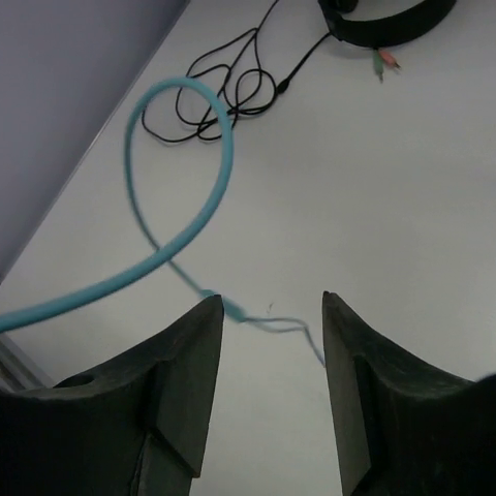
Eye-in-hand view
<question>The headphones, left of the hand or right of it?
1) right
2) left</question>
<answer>1</answer>
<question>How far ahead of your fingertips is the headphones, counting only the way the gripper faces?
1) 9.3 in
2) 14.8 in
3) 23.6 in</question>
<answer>2</answer>
